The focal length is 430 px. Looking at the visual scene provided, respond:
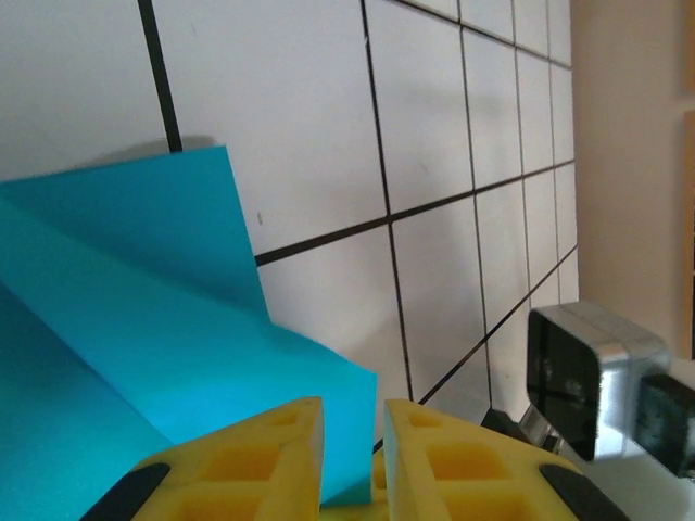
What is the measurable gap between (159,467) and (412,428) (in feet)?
0.14

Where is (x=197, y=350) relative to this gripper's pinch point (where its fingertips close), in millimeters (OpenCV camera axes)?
(-43, -10, 26)

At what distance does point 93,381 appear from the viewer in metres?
0.10

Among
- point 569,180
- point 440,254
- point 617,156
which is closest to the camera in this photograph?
point 440,254

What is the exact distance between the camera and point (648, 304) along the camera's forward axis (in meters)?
0.54

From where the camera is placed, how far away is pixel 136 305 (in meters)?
0.11

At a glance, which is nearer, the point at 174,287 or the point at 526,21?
the point at 174,287

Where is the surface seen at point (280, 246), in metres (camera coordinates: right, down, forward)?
(-0.023, -0.006, 0.150)

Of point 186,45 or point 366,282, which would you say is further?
point 366,282

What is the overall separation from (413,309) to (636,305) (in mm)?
469

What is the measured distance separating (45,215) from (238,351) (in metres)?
0.06

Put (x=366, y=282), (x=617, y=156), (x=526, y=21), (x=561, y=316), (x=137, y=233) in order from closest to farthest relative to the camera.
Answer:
(x=137, y=233) < (x=561, y=316) < (x=366, y=282) < (x=526, y=21) < (x=617, y=156)

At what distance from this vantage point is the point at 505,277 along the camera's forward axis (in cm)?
32.5

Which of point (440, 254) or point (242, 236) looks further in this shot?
point (440, 254)

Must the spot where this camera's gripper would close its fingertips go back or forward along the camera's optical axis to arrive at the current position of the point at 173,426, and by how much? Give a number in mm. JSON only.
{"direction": "forward", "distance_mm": 25}

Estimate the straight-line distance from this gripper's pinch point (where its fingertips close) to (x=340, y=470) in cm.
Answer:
6.0

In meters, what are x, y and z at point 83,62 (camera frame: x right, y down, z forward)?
(-0.062, -0.047, 0.100)

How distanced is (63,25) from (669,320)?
0.65 m

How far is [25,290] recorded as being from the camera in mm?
92

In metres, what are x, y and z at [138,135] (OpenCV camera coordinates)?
(-0.054, -0.033, 0.111)

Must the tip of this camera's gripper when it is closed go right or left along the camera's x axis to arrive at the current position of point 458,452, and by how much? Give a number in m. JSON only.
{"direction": "right", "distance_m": 0.018}

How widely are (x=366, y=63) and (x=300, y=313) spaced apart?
0.364 ft

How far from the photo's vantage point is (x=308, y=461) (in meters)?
0.07

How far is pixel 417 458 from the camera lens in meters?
0.07

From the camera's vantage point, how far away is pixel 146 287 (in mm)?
111

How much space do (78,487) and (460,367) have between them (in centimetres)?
21.3

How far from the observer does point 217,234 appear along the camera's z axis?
0.13 meters
